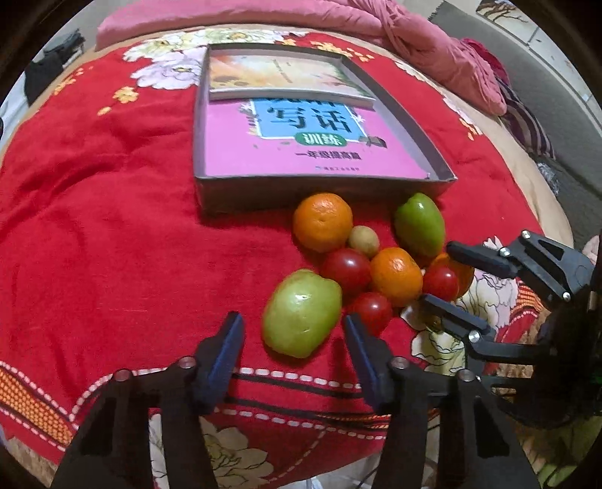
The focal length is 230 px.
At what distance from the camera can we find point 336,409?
0.12 m

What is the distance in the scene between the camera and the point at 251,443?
0.340 feet

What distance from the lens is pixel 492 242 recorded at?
0.20m

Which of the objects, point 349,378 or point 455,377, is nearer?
point 455,377

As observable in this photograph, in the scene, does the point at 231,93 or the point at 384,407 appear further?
the point at 231,93

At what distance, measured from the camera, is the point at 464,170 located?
0.839 ft

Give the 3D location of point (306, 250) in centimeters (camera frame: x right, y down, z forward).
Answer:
(0.7, -0.5, 15.2)

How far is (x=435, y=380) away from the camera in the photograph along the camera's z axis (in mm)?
66

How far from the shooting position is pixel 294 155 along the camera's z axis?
0.18m

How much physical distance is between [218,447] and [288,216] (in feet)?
0.52

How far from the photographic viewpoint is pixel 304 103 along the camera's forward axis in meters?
0.22

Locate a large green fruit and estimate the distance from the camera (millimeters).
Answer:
(301,318), 110 millimeters

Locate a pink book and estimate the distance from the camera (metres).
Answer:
[301,147], 0.186 metres

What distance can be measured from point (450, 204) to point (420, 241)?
0.09 meters

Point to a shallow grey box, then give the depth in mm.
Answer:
(263, 193), 140 mm

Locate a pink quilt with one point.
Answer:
(433, 41)

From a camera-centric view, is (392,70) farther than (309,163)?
Yes

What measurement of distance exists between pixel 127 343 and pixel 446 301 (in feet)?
0.69

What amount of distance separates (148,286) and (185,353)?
0.04 m

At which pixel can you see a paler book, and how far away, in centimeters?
(278, 77), 22.2 centimeters

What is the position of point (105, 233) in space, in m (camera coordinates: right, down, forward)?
(-0.128, -0.016, 0.117)

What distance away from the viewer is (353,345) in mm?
98
